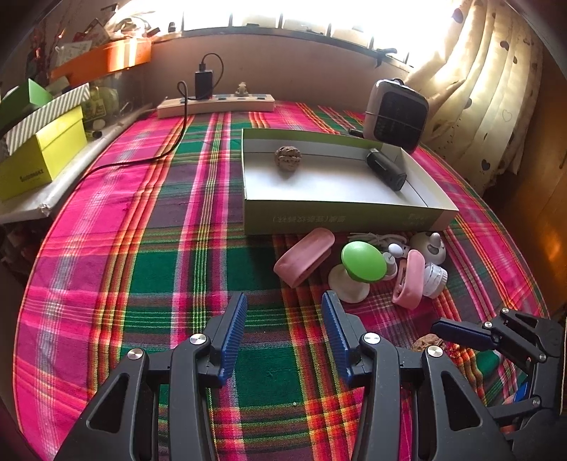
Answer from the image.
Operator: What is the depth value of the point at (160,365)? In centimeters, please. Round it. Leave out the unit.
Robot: 6
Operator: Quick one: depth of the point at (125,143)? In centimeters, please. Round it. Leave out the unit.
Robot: 27
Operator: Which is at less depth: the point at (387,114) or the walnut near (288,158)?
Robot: walnut near (288,158)
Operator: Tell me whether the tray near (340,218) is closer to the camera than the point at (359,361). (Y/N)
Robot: N
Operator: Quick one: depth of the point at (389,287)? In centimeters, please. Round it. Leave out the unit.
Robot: 16
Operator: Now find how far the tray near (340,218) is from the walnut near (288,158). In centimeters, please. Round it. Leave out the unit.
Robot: 10
